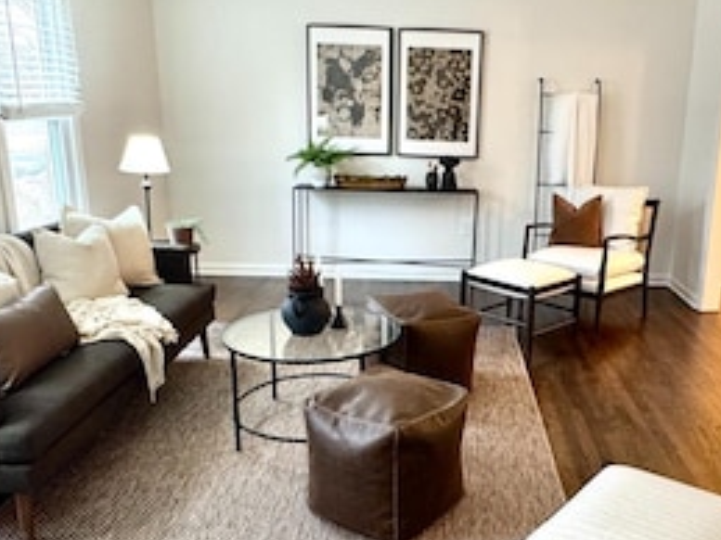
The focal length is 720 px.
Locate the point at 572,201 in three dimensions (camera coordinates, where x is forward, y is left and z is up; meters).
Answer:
(5.04, -1.56, 0.49)

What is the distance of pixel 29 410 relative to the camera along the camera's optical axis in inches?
97.9

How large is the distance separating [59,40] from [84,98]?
1.23 feet

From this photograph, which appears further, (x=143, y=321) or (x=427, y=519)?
(x=143, y=321)

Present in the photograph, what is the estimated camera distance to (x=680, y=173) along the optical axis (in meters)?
5.46

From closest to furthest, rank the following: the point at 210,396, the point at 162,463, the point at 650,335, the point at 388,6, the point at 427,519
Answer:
the point at 427,519 < the point at 162,463 < the point at 210,396 < the point at 650,335 < the point at 388,6

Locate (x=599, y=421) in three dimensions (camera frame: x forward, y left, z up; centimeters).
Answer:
(325, -115, -72)

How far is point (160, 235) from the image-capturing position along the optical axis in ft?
18.9

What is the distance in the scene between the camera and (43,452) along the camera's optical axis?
2.43m

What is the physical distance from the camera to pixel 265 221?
597 cm

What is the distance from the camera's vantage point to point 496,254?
584 centimetres

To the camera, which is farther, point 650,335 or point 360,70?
point 360,70

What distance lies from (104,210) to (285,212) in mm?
1420

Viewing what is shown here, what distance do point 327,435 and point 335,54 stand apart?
3.82 metres

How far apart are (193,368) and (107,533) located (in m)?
1.52

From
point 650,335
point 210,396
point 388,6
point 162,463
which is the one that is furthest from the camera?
point 388,6

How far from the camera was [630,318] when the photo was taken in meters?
4.83

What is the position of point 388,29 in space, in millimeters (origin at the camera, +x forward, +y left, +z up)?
(5477, -255, 1798)

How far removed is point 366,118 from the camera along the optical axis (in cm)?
564

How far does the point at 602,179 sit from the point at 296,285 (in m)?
3.36

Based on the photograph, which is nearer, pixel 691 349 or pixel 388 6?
pixel 691 349

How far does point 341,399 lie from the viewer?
2.49m

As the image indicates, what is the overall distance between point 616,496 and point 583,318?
10.6ft
